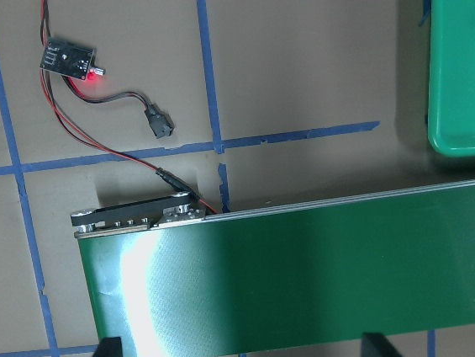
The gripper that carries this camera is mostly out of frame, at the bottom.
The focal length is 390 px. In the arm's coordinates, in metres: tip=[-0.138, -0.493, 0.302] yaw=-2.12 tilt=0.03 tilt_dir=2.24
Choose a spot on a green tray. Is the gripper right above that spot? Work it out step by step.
Green tray: pixel (451, 88)
Where the gripper would land: (224, 227)
Error right in the picture: about 0.258 m
Error up in the picture: about 0.140 m
Picture right, in the arm's axes = (cos(yaw), sin(yaw)) = (cos(-2.12), sin(-2.12)) = (-0.522, -0.853)
Picture up, in the arm's axes = (-sin(yaw), cos(yaw)) = (0.853, -0.522)
Move = error right * picture right + error up * picture up = 0.258 * (-0.522, -0.853) + 0.140 * (0.853, -0.522) = (-0.015, -0.293) m
New position = tip + move = (-0.138, -0.493) + (-0.015, -0.293) = (-0.153, -0.786) m
Length of the move = sqrt((-0.015)^2 + (-0.293)^2) = 0.293 m
Lined up (within 0.02 m)? 0.293 >= 0.02, so no
